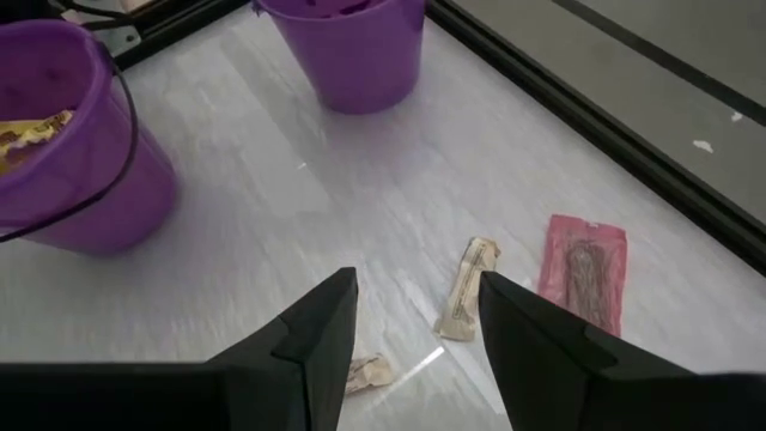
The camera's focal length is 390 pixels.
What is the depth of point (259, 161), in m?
0.373
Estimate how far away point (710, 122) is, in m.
1.266
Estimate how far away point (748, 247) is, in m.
0.265
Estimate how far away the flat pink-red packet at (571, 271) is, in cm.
26.6
